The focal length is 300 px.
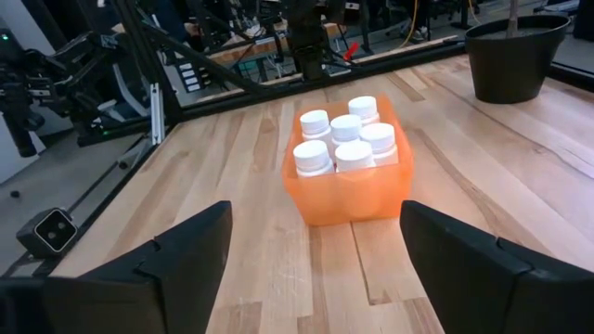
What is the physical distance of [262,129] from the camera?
58.5 cm

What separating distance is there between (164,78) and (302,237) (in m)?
0.58

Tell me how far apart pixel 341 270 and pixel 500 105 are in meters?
0.36

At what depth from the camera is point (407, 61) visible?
685 millimetres

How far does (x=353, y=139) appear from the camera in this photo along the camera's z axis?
1.038ft

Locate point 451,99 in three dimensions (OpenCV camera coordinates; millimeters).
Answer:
(257, -109, 494)

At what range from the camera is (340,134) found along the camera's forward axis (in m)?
0.32

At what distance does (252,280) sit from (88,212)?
34.5cm

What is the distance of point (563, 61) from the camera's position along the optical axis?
0.47 meters

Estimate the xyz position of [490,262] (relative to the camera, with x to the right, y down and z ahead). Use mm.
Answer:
(42, 21, 65)

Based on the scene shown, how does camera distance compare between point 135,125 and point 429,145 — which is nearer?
point 429,145

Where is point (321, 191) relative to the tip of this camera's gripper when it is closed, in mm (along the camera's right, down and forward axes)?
(14, 5, 172)

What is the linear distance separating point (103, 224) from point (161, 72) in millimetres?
402

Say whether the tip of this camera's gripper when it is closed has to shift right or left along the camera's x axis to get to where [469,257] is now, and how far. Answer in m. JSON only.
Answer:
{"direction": "right", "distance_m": 0.031}

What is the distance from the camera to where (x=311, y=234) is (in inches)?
12.33

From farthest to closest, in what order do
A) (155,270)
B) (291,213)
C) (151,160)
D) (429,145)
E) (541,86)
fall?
1. (151,160)
2. (541,86)
3. (429,145)
4. (291,213)
5. (155,270)

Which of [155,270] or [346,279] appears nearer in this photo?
[155,270]

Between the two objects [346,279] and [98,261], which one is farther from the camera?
[98,261]

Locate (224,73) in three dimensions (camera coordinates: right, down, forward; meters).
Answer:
(-0.165, -0.213, 0.698)

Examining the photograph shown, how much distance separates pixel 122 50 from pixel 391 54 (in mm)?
759

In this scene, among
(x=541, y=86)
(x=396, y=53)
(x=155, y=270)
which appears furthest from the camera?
(x=396, y=53)

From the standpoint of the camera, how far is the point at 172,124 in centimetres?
74.9

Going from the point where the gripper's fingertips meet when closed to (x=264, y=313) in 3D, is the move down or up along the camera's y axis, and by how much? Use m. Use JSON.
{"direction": "down", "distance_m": 0.103}

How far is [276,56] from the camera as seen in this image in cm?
159.8

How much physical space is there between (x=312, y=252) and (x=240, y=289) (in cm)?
7.4

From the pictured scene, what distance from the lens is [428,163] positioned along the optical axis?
365 millimetres

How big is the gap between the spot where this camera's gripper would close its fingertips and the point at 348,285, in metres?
0.17
